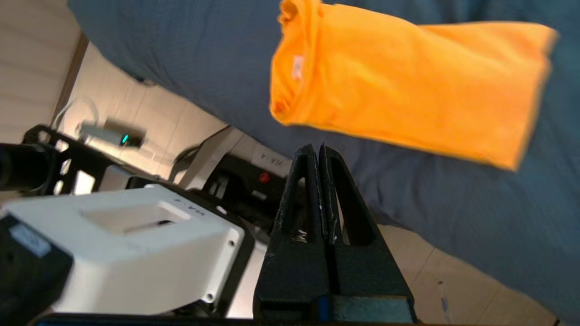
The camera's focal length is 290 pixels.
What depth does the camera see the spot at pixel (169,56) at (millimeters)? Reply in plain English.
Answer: The z-distance from the camera to the spot at pixel (169,56) is 501 mm.
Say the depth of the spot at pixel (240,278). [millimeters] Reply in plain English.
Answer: The camera sees the spot at pixel (240,278) at a depth of 453 mm.
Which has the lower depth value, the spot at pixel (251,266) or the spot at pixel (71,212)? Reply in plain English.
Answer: Weighing the spot at pixel (251,266) against the spot at pixel (71,212) for camera distance, the nearer is the spot at pixel (71,212).
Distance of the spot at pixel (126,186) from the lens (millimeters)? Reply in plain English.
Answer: From the viewpoint of this photo, the spot at pixel (126,186) is 520 mm away.
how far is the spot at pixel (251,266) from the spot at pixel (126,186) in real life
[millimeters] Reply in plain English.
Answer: The vector from the spot at pixel (126,186) to the spot at pixel (251,266) has a length of 273 mm.
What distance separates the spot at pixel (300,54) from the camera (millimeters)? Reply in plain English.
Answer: Seen from the camera, the spot at pixel (300,54) lies at a depth of 378 mm.
